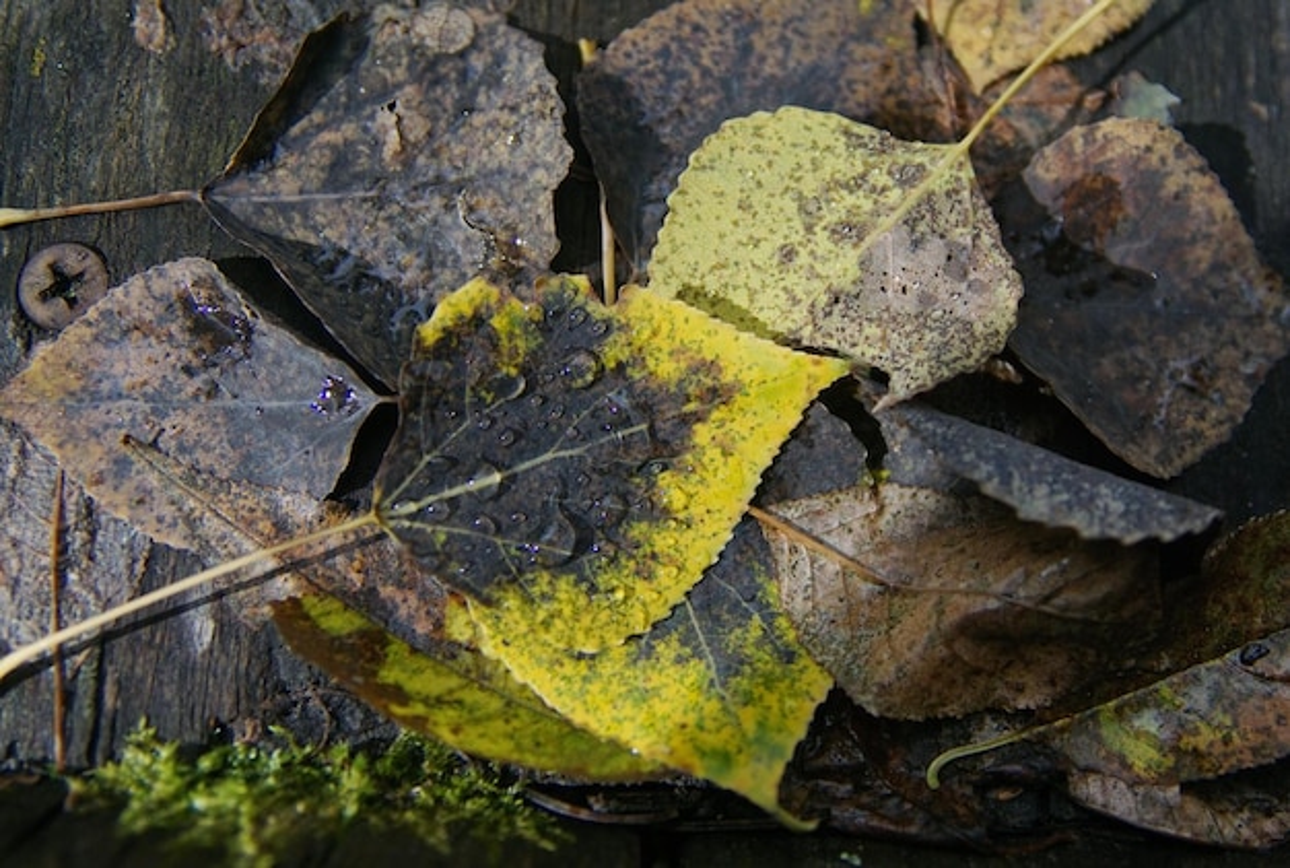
- What would you say the width of the wet leaf near (582,452) is? (in cm)
- 4.8 centimeters
- In the real world, how wide is the thin twig near (56,627)? (in cm)
- 0.1 centimeters
- What is the true length of the thin twig near (56,627), not its size in pixels? (in cm)
- 3.0 centimeters
